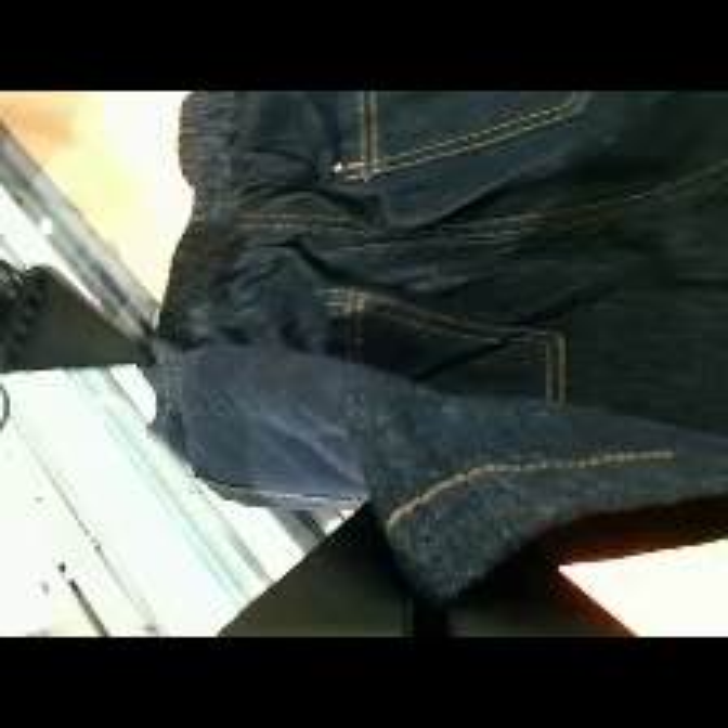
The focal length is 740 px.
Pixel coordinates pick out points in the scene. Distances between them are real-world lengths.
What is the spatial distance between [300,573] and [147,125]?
391 mm

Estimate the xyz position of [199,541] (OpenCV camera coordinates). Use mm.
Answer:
(-64, 75, 407)

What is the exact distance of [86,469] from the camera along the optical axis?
44.4 cm

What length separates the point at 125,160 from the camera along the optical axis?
447 mm

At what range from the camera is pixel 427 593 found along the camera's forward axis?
10.6 centimetres

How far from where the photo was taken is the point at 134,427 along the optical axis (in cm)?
43.2

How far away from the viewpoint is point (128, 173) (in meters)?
0.445

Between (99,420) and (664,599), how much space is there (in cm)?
31.2

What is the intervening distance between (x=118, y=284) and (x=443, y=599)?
14.90 inches

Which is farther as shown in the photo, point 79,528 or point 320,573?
point 79,528

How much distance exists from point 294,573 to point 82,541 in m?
0.358

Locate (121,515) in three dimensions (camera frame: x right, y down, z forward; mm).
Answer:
(-112, 64, 430)

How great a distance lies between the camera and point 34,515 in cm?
45.8

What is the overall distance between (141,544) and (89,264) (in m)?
0.173

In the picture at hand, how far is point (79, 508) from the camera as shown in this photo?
44.4cm

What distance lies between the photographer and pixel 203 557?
40.6cm

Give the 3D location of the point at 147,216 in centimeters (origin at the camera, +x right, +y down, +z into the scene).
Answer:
(-9.9, -11.1, 43.7)

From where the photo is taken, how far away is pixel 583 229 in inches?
11.86

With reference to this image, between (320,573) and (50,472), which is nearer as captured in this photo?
(320,573)

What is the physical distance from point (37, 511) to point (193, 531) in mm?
114

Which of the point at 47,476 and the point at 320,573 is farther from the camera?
the point at 47,476
